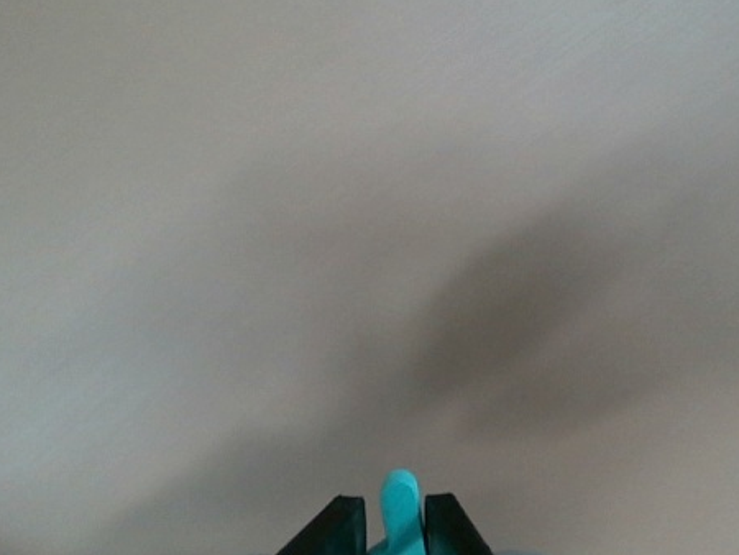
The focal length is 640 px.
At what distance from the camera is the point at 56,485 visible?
0.702 feet

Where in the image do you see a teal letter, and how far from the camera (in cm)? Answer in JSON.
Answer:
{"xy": [394, 527], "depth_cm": 14.0}

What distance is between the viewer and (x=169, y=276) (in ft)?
0.630

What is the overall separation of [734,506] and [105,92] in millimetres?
219

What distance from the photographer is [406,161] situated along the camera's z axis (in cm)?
17.4

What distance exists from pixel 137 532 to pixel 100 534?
0.012 m

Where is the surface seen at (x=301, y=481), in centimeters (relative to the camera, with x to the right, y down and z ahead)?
(-2.1, 6.4, 20.1)

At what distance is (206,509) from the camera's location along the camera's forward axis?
208 millimetres

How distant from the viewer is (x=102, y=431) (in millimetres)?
207

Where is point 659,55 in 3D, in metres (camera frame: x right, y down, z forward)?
(0.075, -0.058, 0.158)

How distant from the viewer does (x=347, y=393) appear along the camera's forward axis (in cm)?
19.2

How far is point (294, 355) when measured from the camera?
0.630 ft

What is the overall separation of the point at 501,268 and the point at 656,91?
0.204 ft

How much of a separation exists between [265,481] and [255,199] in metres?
0.088

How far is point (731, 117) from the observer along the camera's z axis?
0.159 m

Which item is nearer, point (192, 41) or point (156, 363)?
point (192, 41)

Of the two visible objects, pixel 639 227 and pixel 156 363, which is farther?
pixel 156 363
